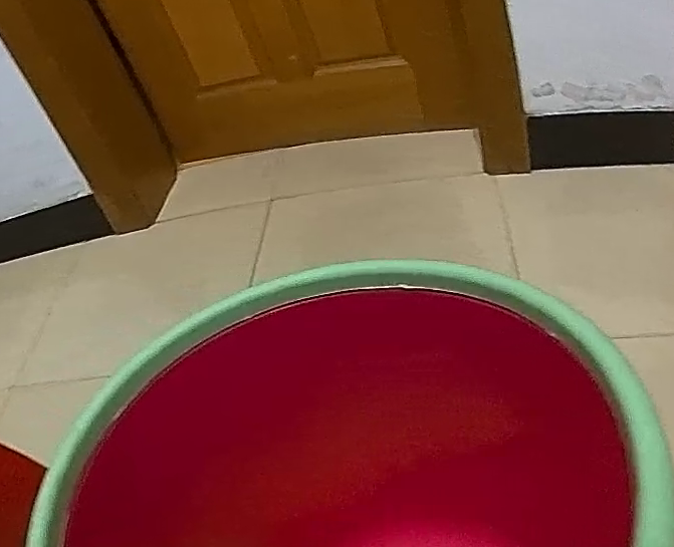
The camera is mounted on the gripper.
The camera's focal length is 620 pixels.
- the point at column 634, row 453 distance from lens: 0.169 meters.
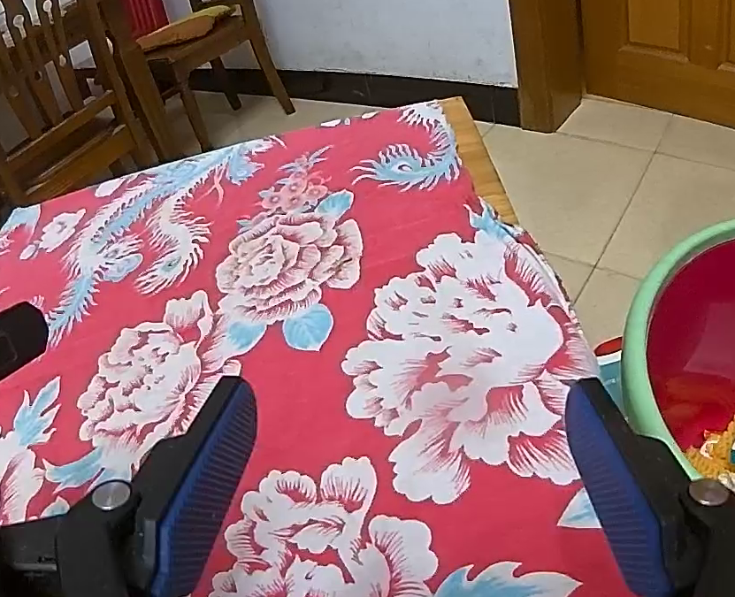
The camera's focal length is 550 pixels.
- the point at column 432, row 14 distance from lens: 1.434 meters.
